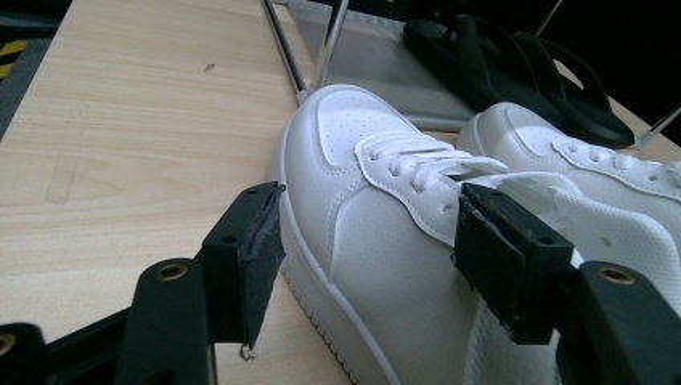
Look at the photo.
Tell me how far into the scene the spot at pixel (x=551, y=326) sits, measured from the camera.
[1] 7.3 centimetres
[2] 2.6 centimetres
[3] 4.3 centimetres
1

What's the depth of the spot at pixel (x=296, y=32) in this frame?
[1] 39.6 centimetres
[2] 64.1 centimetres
1

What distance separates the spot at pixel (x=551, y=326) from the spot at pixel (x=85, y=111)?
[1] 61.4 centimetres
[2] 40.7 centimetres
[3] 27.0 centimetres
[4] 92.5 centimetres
3

